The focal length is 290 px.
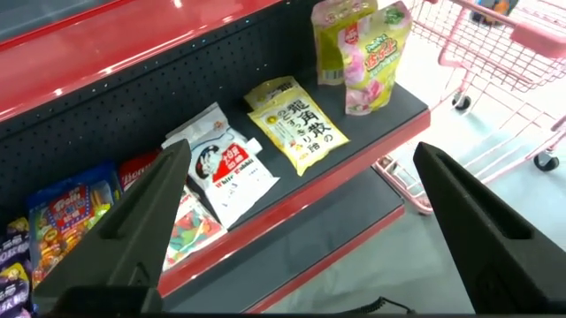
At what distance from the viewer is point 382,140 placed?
62.4 cm

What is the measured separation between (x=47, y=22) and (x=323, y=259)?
0.826m

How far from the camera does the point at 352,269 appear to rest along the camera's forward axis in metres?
0.950

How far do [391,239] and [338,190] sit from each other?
244 mm

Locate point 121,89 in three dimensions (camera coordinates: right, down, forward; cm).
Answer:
(-30.2, -14.4, 55.0)

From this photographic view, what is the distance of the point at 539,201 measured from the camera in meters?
1.024

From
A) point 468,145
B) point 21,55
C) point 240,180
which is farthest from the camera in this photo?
point 468,145

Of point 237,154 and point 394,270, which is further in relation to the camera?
point 394,270

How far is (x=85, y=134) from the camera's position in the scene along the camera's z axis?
22.36 inches

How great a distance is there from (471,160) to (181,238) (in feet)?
3.486

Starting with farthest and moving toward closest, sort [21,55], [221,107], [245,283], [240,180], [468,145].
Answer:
[468,145]
[245,283]
[221,107]
[240,180]
[21,55]

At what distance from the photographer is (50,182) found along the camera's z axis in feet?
1.938

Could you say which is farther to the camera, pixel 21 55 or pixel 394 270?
pixel 394 270

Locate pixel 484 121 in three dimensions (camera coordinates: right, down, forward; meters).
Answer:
(0.805, -0.178, 1.166)

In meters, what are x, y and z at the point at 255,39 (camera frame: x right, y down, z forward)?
(-0.058, -0.272, 0.628)

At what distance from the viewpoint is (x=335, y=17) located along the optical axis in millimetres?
587

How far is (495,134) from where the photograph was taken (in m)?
1.128

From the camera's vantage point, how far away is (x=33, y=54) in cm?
18.2

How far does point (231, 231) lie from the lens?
1.755 ft

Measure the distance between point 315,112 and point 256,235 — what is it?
285 mm

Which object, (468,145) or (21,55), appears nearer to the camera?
(21,55)

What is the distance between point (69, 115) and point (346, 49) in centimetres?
51.6

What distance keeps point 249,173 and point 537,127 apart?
1085 mm
